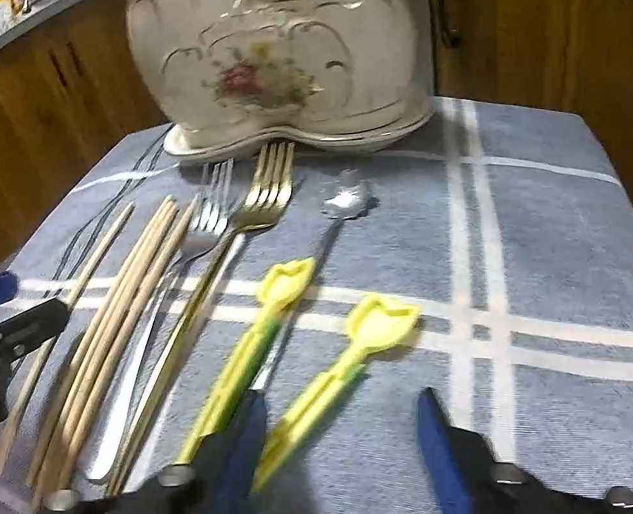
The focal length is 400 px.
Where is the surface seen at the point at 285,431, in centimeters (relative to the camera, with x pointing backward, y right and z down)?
(-12.6, -1.1, 5.9)

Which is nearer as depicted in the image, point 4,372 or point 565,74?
point 4,372

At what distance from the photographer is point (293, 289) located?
6.48 inches

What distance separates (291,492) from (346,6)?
0.693 ft

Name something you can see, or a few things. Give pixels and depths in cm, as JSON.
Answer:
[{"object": "cream two-pot ceramic holder", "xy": [279, 43], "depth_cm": 18.8}]

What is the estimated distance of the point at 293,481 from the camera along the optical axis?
11.3cm

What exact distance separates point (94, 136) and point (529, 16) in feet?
4.29

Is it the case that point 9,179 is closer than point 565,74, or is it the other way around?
point 565,74

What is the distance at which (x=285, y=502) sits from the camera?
10.9 cm

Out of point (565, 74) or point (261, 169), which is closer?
point (261, 169)

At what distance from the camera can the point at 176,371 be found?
15.4 cm

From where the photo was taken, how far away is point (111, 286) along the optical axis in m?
0.20

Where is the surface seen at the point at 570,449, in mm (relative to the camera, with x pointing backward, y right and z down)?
(-99, 83, 61)

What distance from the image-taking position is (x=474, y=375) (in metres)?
0.13

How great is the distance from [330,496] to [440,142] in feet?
0.70

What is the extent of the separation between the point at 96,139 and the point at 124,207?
1166 mm

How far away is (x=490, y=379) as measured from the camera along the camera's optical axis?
0.12 meters

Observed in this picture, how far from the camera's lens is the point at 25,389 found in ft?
0.53
